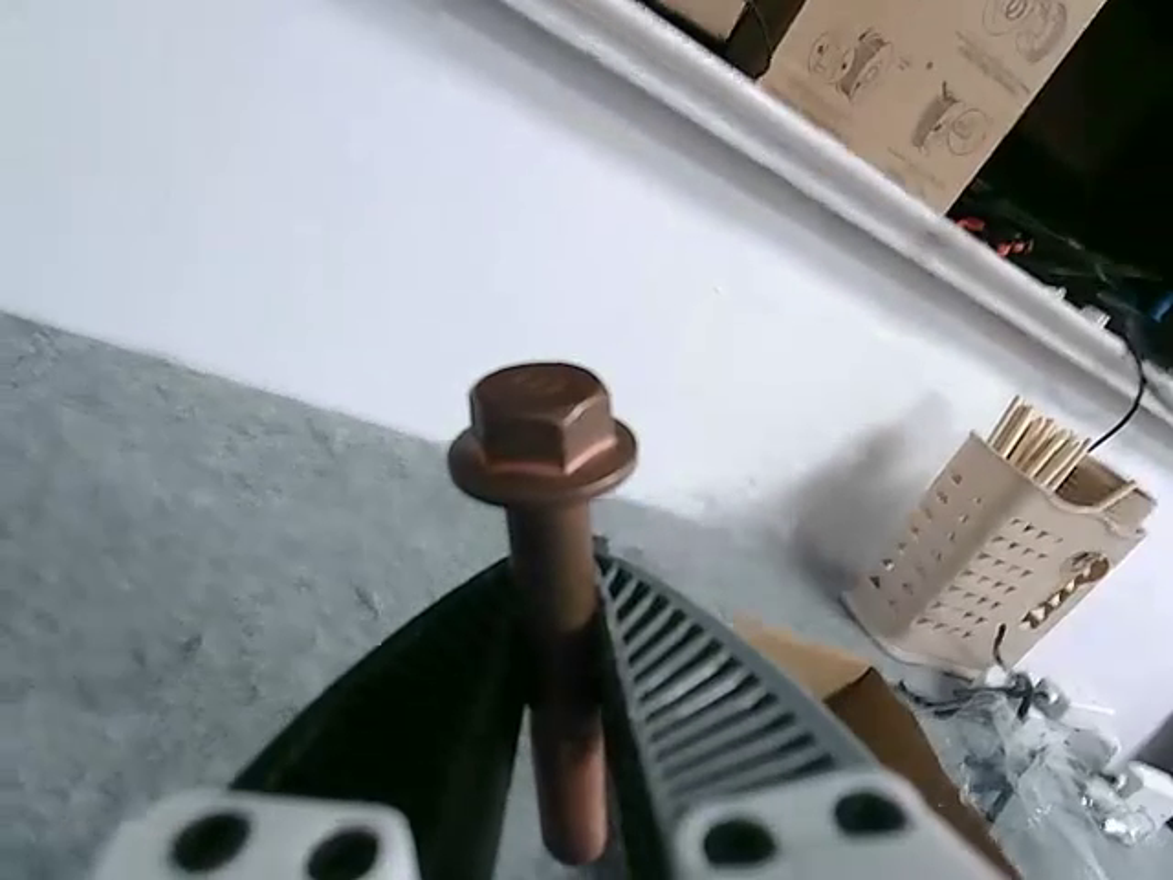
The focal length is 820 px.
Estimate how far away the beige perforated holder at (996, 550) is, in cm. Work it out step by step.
Actual size ≈ 13.2 cm
Edge pixels: (923, 497), (1068, 612)
Apparent size = √((1068 - 923)² + (612 - 497)²) = 185 px
Depth = focal length × actual size / apparent size = 820 × 13.2 / 185 = 58.5 cm
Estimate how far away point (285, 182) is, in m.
0.395
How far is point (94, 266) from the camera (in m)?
0.387
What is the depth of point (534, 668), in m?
0.110
